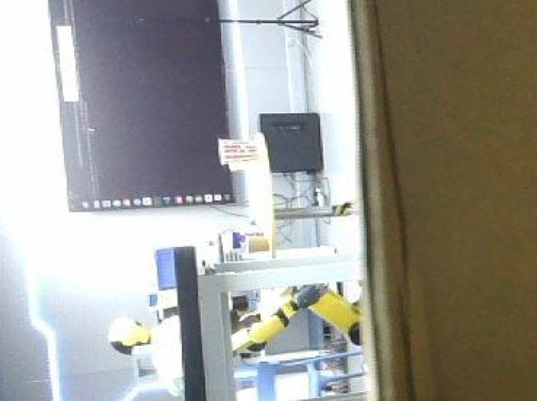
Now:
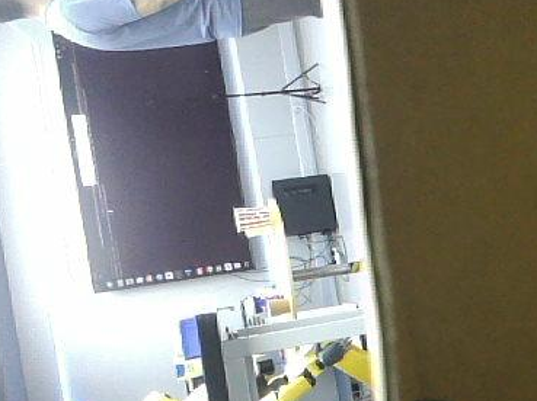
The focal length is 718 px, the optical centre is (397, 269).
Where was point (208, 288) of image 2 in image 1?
[186, 218]
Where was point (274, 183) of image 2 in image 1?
[262, 117]
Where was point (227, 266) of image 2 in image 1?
[208, 197]
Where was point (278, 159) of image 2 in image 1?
[268, 91]
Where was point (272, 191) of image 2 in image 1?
[260, 124]
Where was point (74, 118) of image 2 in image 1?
[60, 29]
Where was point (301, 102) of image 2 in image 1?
[297, 34]
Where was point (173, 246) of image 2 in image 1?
[154, 171]
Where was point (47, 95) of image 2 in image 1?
[32, 0]
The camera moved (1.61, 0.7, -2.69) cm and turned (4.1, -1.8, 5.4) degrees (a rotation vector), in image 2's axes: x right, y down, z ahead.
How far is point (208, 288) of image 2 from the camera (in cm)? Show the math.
Match in image 1: (186, 218)
Lens distortion: small
Without the rotation = (186, 218) rotated by (-4.1, 1.8, -5.4) degrees = (209, 288)
Shift in x = 209 - 208 = 1 px, too small to triangulate
Depth ~ 549.5 cm
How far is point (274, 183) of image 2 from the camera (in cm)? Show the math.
Match in image 1: (262, 117)
Lens distortion: small
Without the rotation = (262, 117) rotated by (-4.1, 1.8, -5.4) degrees = (276, 183)
Shift in x = 276 - 274 = 2 px, too small to triangulate
Depth ~ 549.6 cm
